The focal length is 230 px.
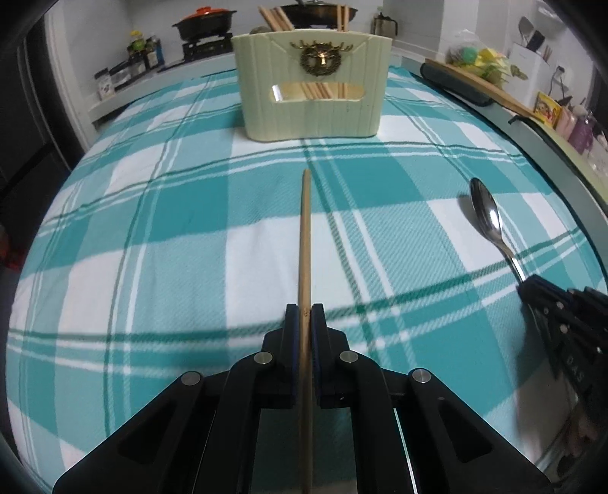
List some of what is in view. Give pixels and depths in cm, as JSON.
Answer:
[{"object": "cream utensil holder", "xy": [312, 87], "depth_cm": 18.7}, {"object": "wooden chopstick", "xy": [305, 243], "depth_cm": 15.4}, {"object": "teal-and-white checked tablecloth", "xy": [152, 266], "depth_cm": 14.7}]

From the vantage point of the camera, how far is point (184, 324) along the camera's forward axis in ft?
0.41

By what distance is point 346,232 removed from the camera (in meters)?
0.16

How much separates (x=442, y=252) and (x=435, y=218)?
3.5cm

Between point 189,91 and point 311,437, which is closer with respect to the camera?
point 311,437

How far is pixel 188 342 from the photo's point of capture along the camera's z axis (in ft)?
0.39

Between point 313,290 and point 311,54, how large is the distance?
200 millimetres

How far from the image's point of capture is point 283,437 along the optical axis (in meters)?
0.09

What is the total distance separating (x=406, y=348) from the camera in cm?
11.5

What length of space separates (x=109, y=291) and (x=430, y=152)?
1.143ft

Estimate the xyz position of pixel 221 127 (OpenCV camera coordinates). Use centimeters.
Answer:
(-10.6, -16.2, 26.4)

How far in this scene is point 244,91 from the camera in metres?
0.19

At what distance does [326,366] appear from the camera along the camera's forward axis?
0.241ft

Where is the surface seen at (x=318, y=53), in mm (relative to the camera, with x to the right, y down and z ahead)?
(15, -178, 154)

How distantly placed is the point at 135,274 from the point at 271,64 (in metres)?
0.21

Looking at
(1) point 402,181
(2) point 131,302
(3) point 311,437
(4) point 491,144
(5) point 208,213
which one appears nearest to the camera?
(3) point 311,437

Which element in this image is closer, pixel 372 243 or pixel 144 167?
pixel 372 243

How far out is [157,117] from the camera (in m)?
0.33
